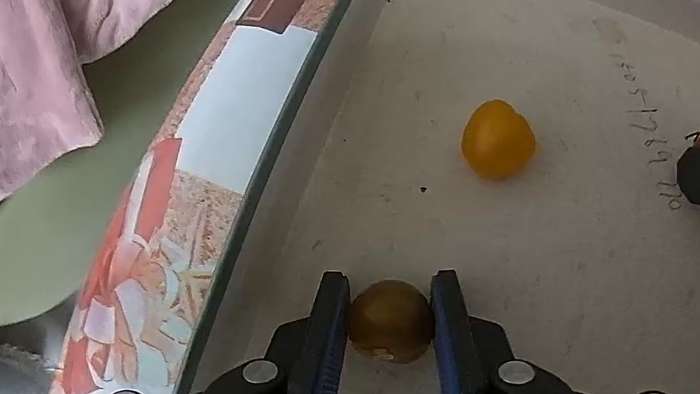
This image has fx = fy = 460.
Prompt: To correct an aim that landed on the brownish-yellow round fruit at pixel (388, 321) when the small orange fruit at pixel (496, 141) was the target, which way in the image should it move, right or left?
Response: Right

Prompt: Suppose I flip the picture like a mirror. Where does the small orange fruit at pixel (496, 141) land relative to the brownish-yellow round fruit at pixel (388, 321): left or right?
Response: Left

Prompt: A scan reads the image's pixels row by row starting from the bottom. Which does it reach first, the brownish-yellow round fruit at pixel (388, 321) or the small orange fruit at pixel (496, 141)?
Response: The brownish-yellow round fruit

